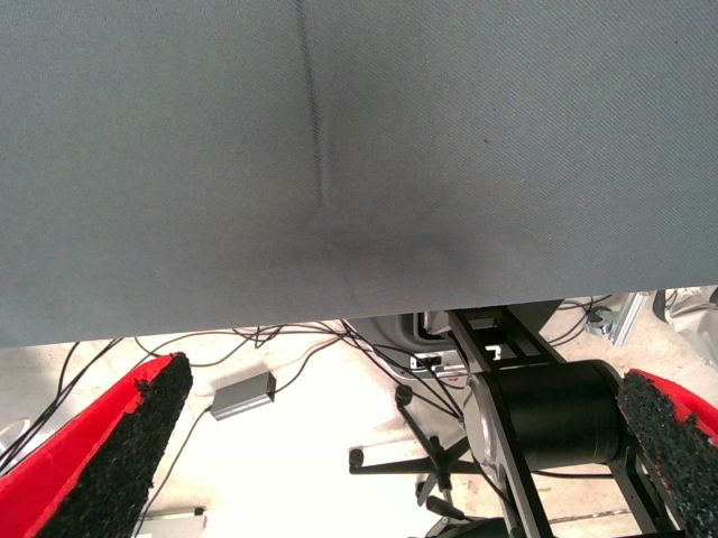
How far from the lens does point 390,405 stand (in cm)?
155.1

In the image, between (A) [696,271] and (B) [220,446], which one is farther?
(B) [220,446]

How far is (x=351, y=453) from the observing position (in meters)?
1.66

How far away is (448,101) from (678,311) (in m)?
1.42

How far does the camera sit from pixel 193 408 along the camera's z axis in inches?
58.41

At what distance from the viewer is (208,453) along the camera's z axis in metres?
1.61

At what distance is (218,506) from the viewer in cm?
179.6

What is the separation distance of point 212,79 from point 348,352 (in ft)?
4.24

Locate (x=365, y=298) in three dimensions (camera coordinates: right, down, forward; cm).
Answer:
(-0.1, 1.2, 21.5)

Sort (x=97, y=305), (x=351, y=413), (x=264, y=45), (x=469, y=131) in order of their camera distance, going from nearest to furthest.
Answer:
(x=264, y=45), (x=469, y=131), (x=97, y=305), (x=351, y=413)

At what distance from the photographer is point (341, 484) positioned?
1771 millimetres

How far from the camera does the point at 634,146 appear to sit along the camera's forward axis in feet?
0.61

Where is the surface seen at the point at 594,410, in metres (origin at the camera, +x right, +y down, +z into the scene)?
(0.259, 0.156, 0.492)

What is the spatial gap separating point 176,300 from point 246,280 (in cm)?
3.5

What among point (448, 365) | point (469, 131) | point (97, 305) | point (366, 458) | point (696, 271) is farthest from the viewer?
point (366, 458)

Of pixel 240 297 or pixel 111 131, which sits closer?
pixel 111 131

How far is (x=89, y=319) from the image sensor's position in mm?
209

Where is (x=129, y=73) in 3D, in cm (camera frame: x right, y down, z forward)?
(-8.4, -7.1, 15.3)

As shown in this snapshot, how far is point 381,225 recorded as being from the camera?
0.20m

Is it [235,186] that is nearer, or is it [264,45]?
[264,45]

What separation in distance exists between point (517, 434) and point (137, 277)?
0.43 m

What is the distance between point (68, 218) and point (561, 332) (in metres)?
1.50

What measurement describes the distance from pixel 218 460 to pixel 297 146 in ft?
5.69
